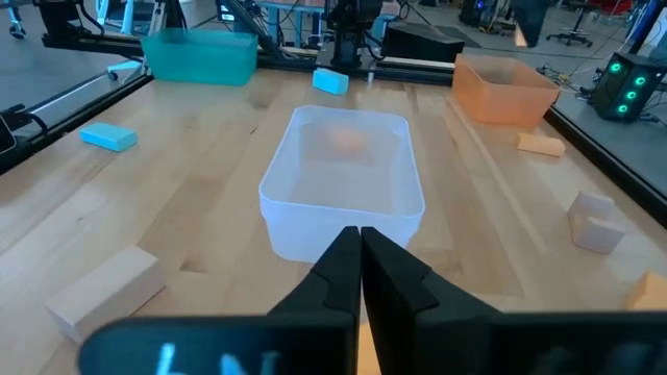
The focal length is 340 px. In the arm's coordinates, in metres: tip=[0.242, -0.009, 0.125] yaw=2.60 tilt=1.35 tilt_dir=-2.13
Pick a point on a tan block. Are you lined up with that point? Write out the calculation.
Tan block: at (107, 295)
Spot straight below the gripper: below the picture
Gap right in the picture ~ -0.154 m
Gap up in the picture ~ 0.062 m
Picture right, in the arm's axes = (cos(yaw), sin(yaw)) = (cos(2.60), sin(2.60)) = (-0.857, 0.516)
Picture up, in the arm's axes = (-sin(yaw), cos(yaw)) = (-0.516, -0.857)
Move = gap right * picture right + gap up * picture up = -0.154 * (-0.857, 0.516) + 0.062 * (-0.516, -0.857) = (0.100, -0.133) m
Target = tip + move = (0.242, -0.009) + (0.100, -0.133) = (0.342, -0.142) m
Length of the move = sqrt(0.100**2 + (-0.133)**2) = 0.166 m
Lined up (within 0.02 m)? 0.166 >= 0.02, so no
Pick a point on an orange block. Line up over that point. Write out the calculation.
Orange block: at (647, 298)
Spot straight below the gripper: below the picture
Gap right in the picture ~ 0.236 m
Gap up in the picture ~ 0.083 m
Picture right, in the arm's axes = (cos(yaw), sin(yaw)) = (cos(2.60), sin(2.60)) = (-0.857, 0.516)
Picture up, in the arm's axes = (-sin(yaw), cos(yaw)) = (-0.516, -0.857)
Move = gap right * picture right + gap up * picture up = 0.236 * (-0.857, 0.516) + 0.083 * (-0.516, -0.857) = (-0.245, 0.051) m
Target = tip + move = (0.242, -0.009) + (-0.245, 0.051) = (-0.003, 0.042) m
Length of the move = sqrt((-0.245)**2 + 0.051**2) = 0.250 m
Lined up already (within 0.02 m)? 0.250 >= 0.02, so no
